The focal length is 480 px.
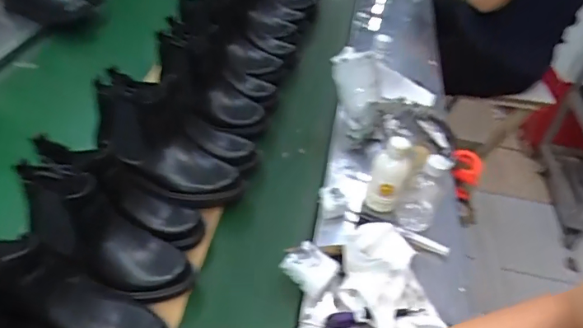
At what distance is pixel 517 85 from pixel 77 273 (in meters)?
1.294

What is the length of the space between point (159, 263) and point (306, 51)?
0.811 m

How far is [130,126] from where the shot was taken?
78.5cm

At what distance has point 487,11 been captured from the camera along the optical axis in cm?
129.3

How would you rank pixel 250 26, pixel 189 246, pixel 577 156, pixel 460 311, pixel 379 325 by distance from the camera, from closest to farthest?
pixel 379 325, pixel 189 246, pixel 250 26, pixel 460 311, pixel 577 156

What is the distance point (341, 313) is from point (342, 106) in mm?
465

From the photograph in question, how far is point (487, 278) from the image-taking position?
1773 mm

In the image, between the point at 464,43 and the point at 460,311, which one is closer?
the point at 464,43

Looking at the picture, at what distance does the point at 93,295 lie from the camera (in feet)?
1.989

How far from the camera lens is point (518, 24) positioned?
133.4 centimetres

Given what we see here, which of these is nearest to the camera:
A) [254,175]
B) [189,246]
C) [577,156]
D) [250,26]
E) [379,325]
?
[379,325]

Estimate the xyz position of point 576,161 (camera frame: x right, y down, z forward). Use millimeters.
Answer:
(1276, -9, 2139)

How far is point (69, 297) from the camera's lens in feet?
1.903

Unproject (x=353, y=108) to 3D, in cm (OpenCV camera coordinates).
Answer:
(12.2, -10.9, 93.3)

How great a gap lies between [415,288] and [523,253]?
1399mm

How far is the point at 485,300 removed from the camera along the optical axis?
69.24 inches

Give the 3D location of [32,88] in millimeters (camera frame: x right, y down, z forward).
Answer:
(-640, -186, 1179)

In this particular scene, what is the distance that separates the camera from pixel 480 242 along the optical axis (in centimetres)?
189.7

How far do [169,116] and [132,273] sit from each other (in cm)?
26.1

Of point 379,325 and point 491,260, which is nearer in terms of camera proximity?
point 379,325

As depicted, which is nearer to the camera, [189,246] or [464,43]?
[189,246]

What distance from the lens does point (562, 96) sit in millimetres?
2026

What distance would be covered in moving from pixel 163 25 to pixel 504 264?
1.469 meters
